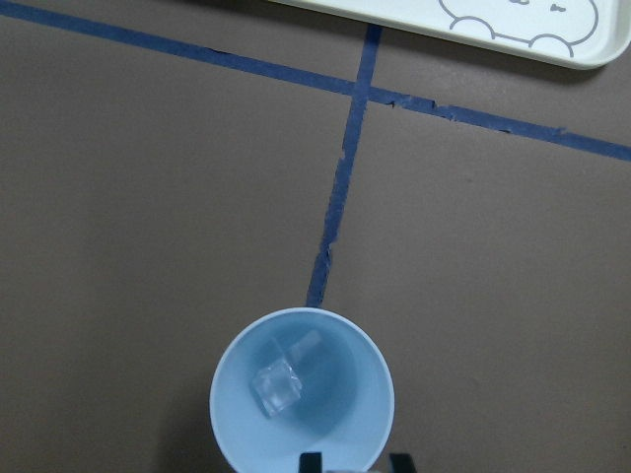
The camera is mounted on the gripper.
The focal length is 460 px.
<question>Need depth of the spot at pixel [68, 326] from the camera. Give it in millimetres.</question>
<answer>268</answer>
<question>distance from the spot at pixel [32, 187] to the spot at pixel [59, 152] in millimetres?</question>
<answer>27</answer>
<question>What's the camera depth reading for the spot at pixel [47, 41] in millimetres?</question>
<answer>290</answer>
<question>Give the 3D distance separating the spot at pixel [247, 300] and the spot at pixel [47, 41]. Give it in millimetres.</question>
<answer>209</answer>
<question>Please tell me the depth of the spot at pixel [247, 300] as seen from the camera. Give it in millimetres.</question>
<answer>275</answer>
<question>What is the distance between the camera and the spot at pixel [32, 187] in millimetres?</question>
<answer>278</answer>
